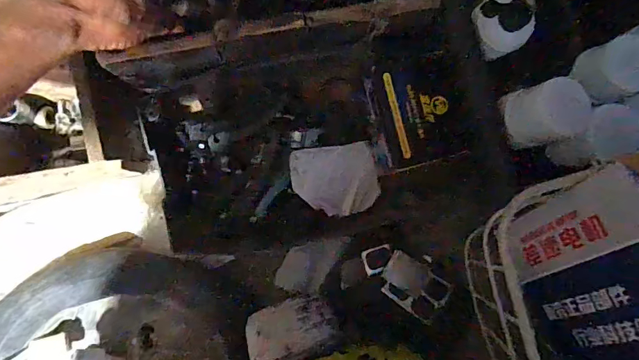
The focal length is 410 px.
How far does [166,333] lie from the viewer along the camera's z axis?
20.88 inches

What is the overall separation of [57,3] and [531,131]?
0.436m

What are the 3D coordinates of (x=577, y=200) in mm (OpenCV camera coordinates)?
(224, 18, 356)

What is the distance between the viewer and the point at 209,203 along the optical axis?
52.4cm

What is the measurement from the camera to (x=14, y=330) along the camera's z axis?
0.474 meters

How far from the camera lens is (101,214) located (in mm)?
514

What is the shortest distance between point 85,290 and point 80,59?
254mm

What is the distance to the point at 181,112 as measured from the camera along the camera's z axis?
1.588 feet

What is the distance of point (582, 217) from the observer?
0.352 metres

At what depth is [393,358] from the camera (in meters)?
0.440

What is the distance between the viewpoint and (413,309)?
1.781 ft

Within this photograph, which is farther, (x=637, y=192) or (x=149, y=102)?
(x=149, y=102)

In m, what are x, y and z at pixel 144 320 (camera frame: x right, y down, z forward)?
(-0.224, 0.179, 0.524)

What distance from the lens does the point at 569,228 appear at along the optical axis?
0.365 metres

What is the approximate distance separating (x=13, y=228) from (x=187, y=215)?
21.7 centimetres

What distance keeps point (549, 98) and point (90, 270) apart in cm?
52.8

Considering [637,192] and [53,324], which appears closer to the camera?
[637,192]

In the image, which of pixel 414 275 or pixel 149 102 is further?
pixel 414 275

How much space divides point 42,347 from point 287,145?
0.381 meters

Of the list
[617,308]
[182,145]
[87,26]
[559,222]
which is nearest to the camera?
[87,26]

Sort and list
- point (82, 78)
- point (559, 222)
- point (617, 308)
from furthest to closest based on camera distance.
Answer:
point (82, 78), point (559, 222), point (617, 308)

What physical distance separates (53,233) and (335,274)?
0.363 meters

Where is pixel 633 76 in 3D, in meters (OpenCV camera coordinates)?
(0.307, -0.102, 0.402)
